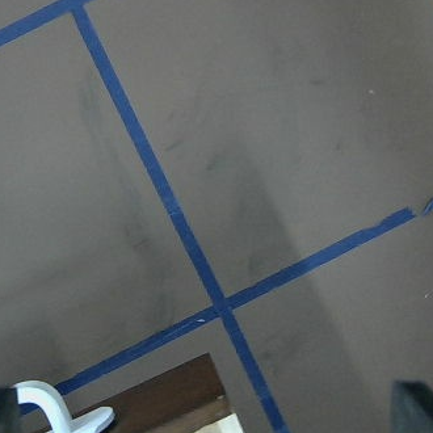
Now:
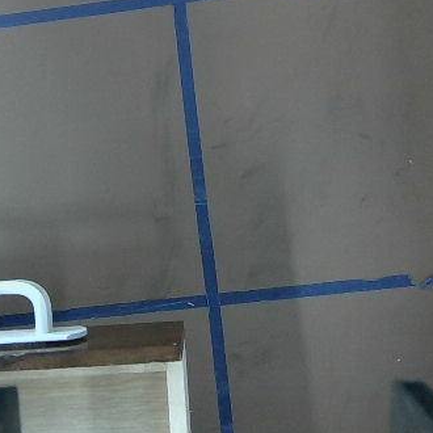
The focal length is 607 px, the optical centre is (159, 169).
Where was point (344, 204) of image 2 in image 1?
[320, 159]
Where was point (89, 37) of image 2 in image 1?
out of view
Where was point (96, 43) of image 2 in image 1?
[0, 82]
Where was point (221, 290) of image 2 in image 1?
[226, 294]
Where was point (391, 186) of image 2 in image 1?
[361, 124]
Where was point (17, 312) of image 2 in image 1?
hidden
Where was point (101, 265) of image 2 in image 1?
[93, 316]
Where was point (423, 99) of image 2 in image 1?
[362, 23]
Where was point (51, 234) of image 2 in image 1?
[27, 303]
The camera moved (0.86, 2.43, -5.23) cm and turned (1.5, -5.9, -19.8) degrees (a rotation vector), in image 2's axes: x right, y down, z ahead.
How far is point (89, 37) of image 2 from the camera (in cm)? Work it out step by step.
In image 1: out of view, so can't triangulate
Estimated depth ≈ 47.6 cm
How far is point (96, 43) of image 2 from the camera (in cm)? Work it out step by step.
In image 1: (0, 82)
Lens distortion: small
With the camera's turn undone = (0, 82) rotated by (-1.5, 5.9, 19.8) degrees = (100, 62)
Shift in y = 62 - 43 = 19 px
Pixels from centre = 62 - 169 = -107 px
Depth = (focal length × move down - pixels from centre × move ahead) / shift = (607 × 2.43 - (-107) × (-5.23)) / 19 = (1475.01 - 559.61) / 19 = 915.4 / 19 = 48.2 cm
